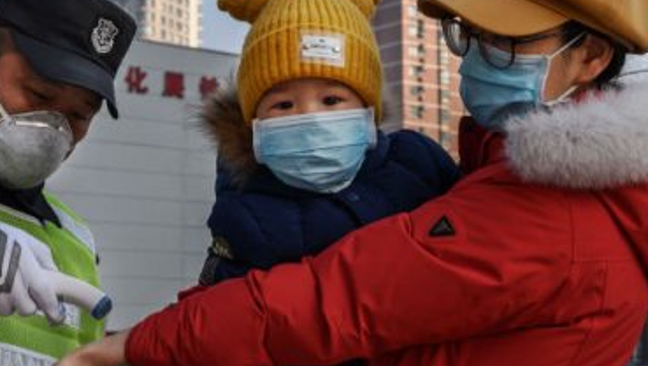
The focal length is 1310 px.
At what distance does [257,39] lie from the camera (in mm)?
2756

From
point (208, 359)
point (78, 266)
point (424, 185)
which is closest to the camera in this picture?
point (208, 359)

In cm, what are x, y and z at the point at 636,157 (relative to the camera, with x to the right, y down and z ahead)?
(50, -4, 213)

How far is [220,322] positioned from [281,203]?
20.0 inches

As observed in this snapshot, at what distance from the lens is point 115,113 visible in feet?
10.4

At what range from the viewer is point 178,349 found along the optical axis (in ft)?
6.96

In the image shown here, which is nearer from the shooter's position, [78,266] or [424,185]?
[424,185]

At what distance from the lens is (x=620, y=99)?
7.23 ft

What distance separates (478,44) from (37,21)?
1.05 m

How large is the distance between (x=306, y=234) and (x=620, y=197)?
614 millimetres

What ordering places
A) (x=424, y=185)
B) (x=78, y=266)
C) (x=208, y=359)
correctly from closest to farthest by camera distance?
(x=208, y=359), (x=424, y=185), (x=78, y=266)

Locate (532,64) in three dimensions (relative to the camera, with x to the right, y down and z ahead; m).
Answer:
(0.39, -0.22, 2.44)

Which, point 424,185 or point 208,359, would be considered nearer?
point 208,359

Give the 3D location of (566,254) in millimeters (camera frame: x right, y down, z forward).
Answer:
(394, 115, 2164)

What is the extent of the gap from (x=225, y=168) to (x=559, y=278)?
87 cm

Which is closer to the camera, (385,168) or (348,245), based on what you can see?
(348,245)

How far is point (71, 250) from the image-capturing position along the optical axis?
325 cm

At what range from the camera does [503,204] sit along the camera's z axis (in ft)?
7.14

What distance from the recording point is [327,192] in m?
2.61

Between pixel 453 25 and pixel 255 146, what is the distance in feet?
1.56

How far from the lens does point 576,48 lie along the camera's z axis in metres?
2.46

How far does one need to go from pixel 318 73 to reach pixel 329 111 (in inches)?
3.4

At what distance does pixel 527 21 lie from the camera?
7.87ft
